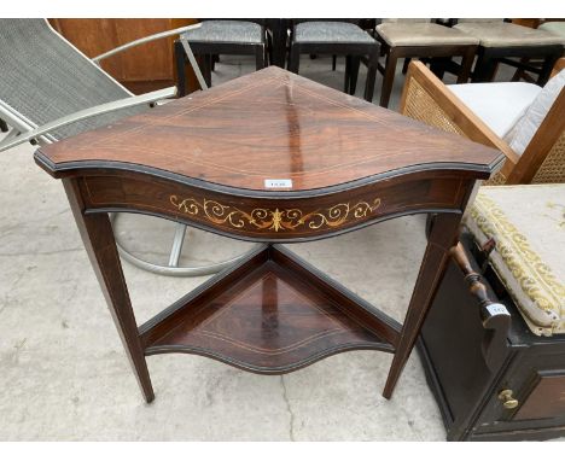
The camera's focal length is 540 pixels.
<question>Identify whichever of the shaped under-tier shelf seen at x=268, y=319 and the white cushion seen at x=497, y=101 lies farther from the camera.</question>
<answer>the white cushion</answer>
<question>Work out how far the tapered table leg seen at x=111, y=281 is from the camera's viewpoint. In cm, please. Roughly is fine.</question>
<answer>around 104 cm</answer>
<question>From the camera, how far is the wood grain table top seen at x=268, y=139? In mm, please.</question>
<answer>around 910 mm</answer>
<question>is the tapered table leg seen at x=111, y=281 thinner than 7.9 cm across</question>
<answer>yes</answer>
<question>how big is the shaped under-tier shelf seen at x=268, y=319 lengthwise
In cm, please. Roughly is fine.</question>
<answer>around 61 cm</answer>
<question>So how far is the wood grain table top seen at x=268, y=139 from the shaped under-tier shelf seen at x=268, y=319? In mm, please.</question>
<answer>around 570 mm</answer>
